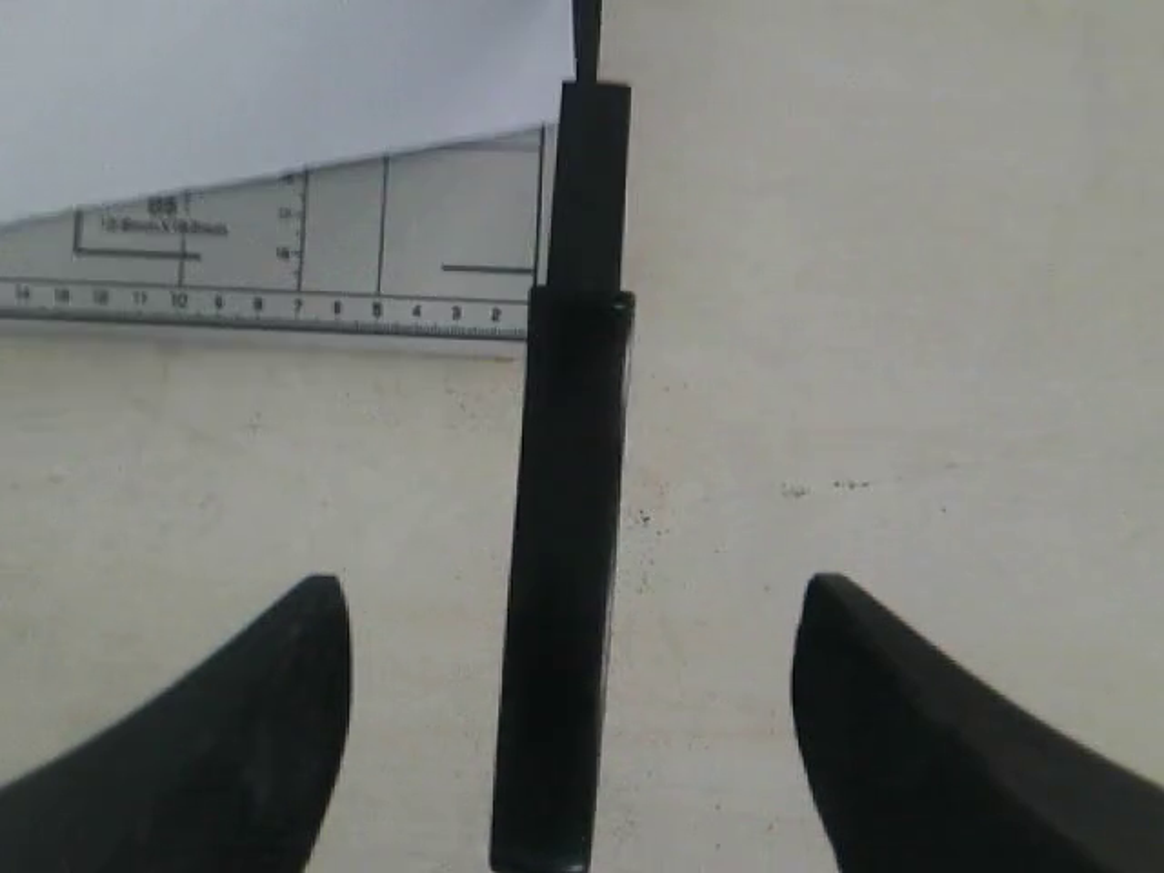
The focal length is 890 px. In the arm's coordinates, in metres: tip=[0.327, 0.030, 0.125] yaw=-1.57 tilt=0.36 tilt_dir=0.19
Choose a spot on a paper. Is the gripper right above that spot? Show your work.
Paper: at (131, 99)
Spot straight below the gripper: (600, 508)
Gap right in the picture ~ -0.120 m
Gap up in the picture ~ 0.104 m
Picture right, in the arm's axes = (cos(yaw), sin(yaw)) = (cos(-1.57), sin(-1.57)) = (0.001, -1.000)
Picture up, in the arm's axes = (-sin(yaw), cos(yaw)) = (1.000, 0.001)
Move = gap right * picture right + gap up * picture up = -0.120 * (0.001, -1.000) + 0.104 * (1.000, 0.001) = (0.104, 0.120) m
New position = tip + move = (0.327, 0.030) + (0.104, 0.120) = (0.431, 0.150) m
Distance to move = sqrt(0.104**2 + 0.120**2) = 0.159 m
Lined up (within 0.02 m)? 0.159 >= 0.02, so no
